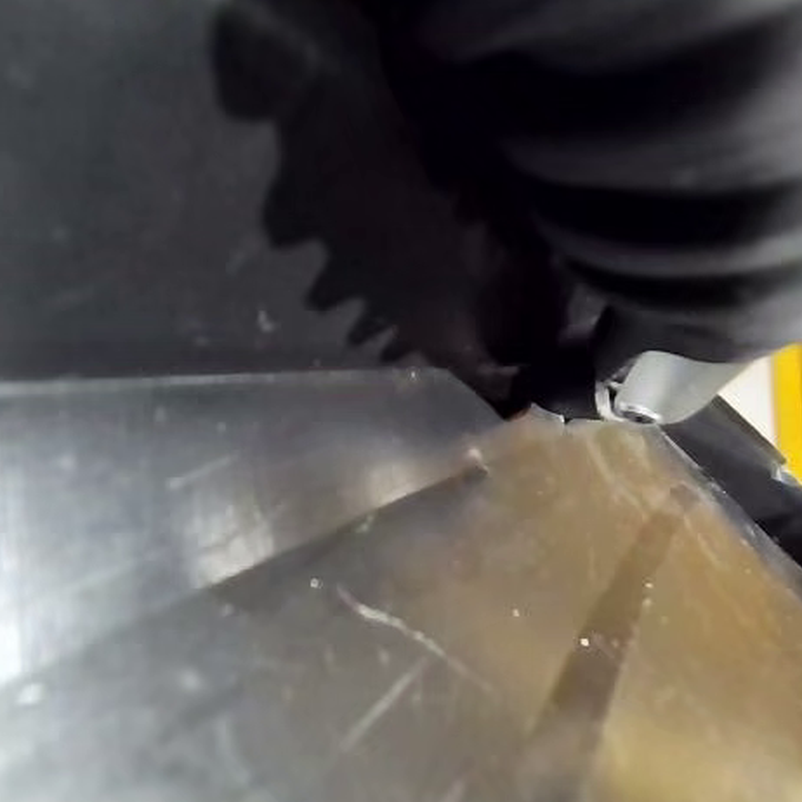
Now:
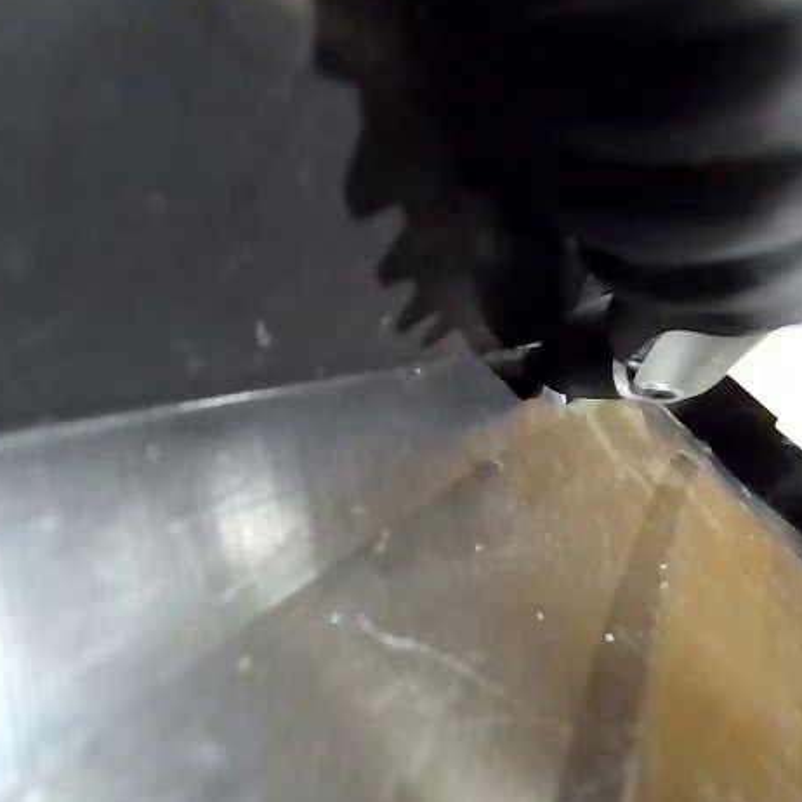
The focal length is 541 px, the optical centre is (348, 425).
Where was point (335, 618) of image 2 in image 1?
[315, 584]
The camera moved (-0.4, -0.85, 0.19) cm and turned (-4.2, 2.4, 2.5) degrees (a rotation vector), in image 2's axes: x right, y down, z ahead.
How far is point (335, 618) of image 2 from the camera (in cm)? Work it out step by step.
Same point in image 1: (315, 584)
Lens distortion: small
Corrected for the turn = (315, 584) rotated by (4.2, -2.4, -2.5) degrees = (299, 544)
Parallax in y = 544 - 618 = -74 px
Pixels from centre = 544 - 425 = 119 px
Depth = (focal length * move down - pixels from centre * move ahead) / parallax = (541 * (-0.85) - 119 * 0.19) / (-74) = (-459.85 - 22.61) / (-74) = -482.46 / (-74) = 6.5 cm
